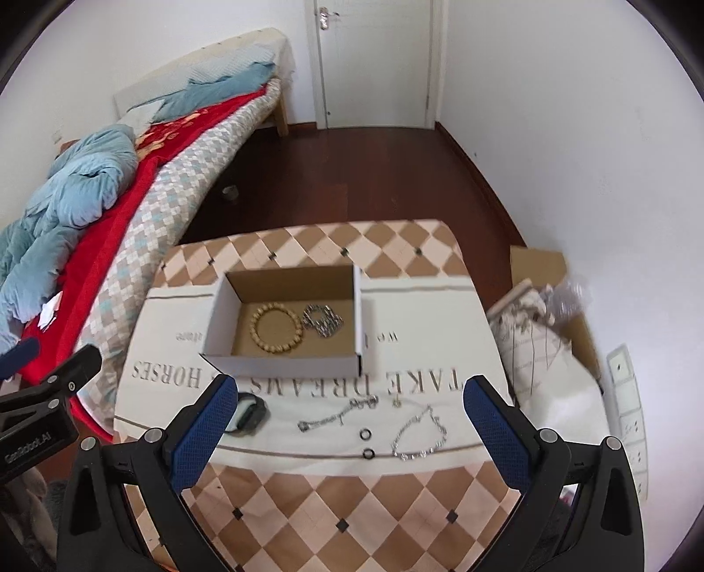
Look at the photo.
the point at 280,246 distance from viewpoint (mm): 451
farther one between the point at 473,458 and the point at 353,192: point at 353,192
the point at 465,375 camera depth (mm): 311
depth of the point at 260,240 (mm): 462
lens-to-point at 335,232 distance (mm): 463
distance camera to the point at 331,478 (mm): 250
